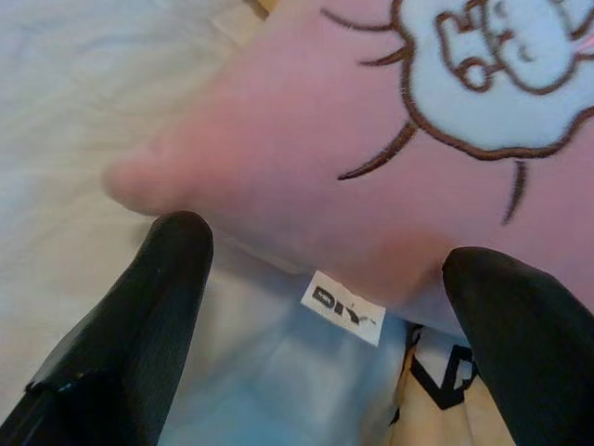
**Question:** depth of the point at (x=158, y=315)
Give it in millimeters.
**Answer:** 66

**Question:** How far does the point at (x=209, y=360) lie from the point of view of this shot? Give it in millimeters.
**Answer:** 144

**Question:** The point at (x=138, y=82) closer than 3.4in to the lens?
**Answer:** No

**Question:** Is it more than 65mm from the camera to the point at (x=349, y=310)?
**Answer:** Yes

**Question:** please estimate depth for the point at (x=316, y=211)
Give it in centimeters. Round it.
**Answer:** 12

